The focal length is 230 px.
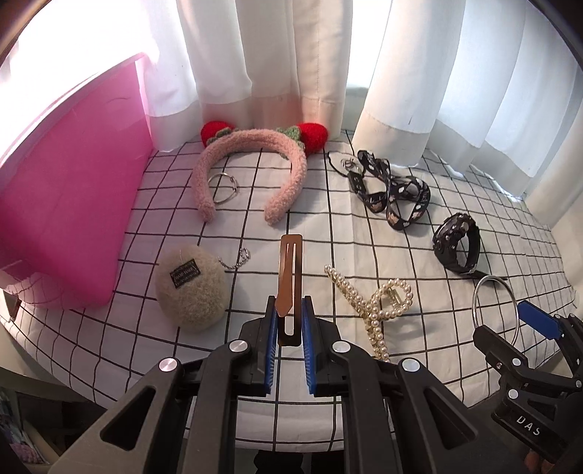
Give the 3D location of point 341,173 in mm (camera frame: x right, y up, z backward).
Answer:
(67, 86, -294)

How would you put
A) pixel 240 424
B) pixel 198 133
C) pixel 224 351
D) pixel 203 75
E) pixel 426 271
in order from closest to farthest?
pixel 224 351 < pixel 240 424 < pixel 426 271 < pixel 203 75 < pixel 198 133

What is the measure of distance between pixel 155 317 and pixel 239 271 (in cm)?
9.8

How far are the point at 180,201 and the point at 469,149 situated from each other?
466 millimetres

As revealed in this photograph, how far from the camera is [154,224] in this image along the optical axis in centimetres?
24.4

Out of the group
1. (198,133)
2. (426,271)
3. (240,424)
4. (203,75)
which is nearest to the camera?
(240,424)

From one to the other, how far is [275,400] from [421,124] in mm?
370

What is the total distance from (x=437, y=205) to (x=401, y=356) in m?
0.220

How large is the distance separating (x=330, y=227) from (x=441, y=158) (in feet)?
0.995

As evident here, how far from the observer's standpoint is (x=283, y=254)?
135 millimetres

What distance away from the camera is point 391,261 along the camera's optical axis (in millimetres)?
227

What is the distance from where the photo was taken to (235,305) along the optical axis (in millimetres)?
195

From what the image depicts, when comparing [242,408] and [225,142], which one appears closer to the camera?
[242,408]

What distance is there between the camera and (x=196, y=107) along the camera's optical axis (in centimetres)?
31.0

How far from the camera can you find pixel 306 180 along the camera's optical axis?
11.33 inches

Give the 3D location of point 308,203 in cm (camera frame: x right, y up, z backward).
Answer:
(2.0, 4.0, -26.7)

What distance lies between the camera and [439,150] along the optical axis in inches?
13.61

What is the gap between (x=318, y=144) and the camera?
303mm

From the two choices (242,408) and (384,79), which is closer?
(242,408)

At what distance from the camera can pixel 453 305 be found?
19.9 centimetres

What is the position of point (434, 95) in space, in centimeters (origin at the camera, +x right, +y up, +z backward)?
(19.3, 19.4, -22.0)

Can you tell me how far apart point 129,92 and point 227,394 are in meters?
0.357

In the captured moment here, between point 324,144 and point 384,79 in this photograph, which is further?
point 324,144
